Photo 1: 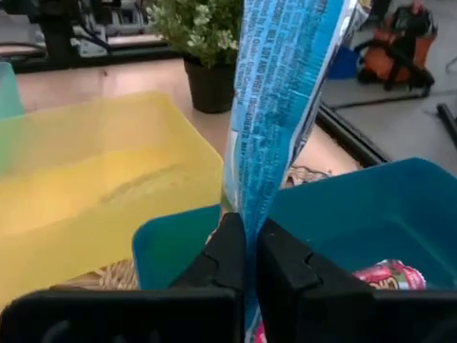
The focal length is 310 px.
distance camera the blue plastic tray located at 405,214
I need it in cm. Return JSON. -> {"answer_cm": 29.1}
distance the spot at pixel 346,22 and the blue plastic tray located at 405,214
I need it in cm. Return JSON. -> {"answer_cm": 26.0}
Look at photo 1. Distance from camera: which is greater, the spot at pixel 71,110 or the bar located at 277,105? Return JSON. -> {"answer": "spot at pixel 71,110"}
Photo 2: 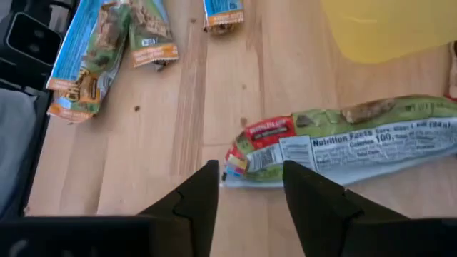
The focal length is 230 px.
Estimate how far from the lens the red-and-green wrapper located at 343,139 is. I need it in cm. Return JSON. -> {"answer_cm": 12.1}
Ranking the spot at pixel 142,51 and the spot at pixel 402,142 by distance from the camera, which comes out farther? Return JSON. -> {"answer": "spot at pixel 142,51"}
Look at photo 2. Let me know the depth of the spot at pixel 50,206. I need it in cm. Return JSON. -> {"answer_cm": 20.4}
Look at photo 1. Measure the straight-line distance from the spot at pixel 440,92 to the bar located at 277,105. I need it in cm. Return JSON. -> {"answer_cm": 314.1}
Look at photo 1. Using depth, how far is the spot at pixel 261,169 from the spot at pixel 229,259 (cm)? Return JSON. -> {"answer_cm": 3.0}
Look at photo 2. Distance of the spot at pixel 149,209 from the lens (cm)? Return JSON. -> {"answer_cm": 6.3}
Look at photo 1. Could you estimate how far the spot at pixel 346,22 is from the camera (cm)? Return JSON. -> {"answer_cm": 8.3}
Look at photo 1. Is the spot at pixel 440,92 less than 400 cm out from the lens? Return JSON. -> {"answer": true}
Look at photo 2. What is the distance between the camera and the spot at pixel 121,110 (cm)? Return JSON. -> {"answer_cm": 20.7}
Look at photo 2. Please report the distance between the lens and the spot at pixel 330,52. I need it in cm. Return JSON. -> {"answer_cm": 15.4}
